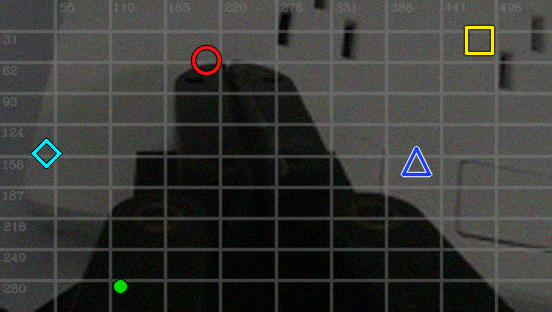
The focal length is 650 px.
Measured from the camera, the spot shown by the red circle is 11.9 cm away.
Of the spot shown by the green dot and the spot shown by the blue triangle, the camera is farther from the spot shown by the blue triangle.
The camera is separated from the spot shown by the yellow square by 13.2 cm.
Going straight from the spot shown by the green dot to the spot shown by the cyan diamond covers 5.5 cm.
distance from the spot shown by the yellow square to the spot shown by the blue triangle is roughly 2.9 cm
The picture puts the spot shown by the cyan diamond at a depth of 11.0 cm.
